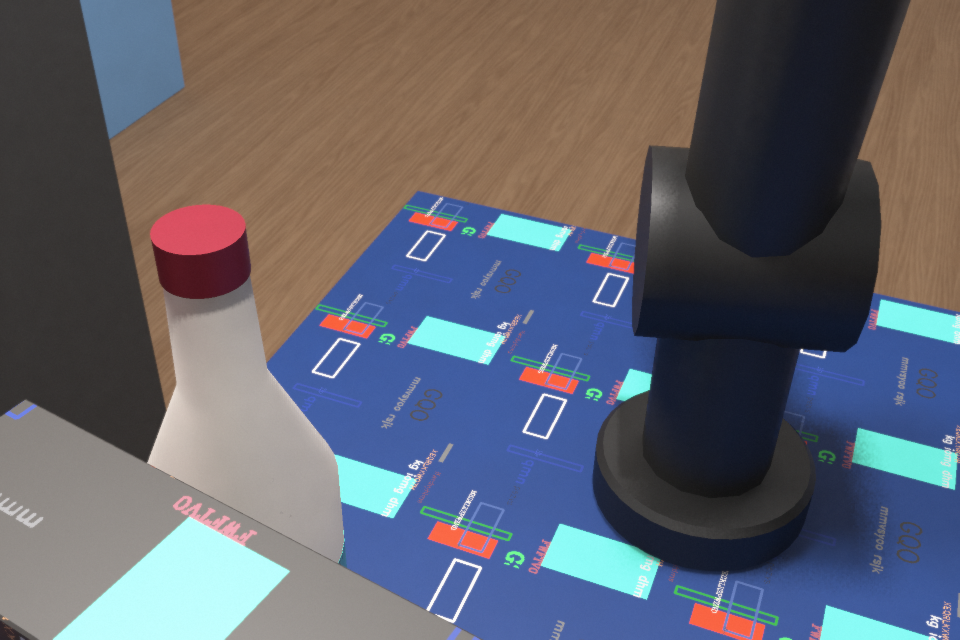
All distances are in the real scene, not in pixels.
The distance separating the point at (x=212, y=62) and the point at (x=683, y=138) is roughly 1.14 m.
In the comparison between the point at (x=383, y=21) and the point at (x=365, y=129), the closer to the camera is the point at (x=365, y=129).
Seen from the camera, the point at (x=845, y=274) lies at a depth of 0.51 m.
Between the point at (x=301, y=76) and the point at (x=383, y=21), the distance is 0.38 m.
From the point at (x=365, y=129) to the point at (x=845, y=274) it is 1.94 m.
